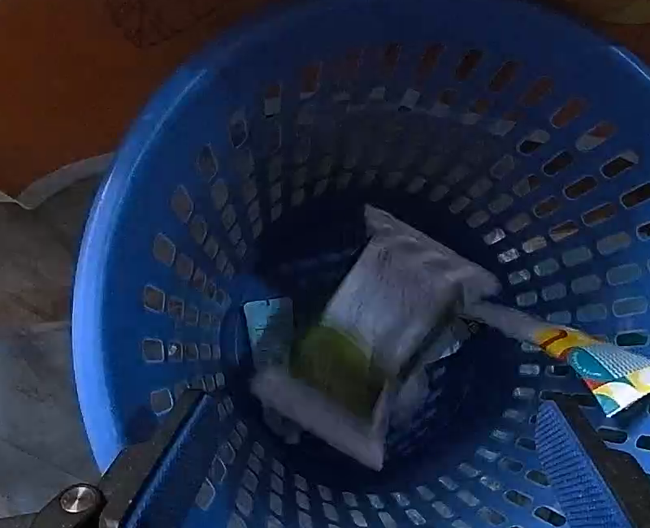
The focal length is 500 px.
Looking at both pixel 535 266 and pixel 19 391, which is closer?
pixel 535 266

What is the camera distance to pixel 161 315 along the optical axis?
0.175 metres

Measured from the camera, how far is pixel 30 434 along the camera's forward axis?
34.8 centimetres

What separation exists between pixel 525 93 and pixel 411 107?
5.6cm

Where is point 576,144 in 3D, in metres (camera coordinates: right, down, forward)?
(0.120, -0.059, 0.215)

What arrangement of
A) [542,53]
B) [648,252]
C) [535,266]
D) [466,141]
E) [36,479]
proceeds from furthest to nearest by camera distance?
[36,479] > [535,266] > [466,141] > [648,252] > [542,53]

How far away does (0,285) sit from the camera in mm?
360

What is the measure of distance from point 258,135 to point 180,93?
68 mm

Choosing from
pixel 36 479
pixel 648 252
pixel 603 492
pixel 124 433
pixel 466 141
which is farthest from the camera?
pixel 36 479

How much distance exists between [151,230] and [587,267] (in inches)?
9.01

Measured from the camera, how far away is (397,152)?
0.286 metres

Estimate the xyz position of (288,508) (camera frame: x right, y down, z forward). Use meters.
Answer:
(-0.020, 0.121, 0.227)

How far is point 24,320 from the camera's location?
0.362 m

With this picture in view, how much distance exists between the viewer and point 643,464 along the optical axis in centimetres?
18.0

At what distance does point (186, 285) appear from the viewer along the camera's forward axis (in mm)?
208

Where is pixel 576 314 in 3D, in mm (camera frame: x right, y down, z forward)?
(150, 31, 274)

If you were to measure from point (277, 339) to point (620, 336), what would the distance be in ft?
0.734

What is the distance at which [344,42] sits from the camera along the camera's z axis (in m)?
0.166

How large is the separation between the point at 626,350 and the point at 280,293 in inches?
9.28

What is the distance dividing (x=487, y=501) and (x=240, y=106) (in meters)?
0.238

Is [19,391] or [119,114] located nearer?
[119,114]

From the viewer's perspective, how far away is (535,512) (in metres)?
0.214

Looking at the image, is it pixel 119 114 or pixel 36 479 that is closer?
pixel 119 114
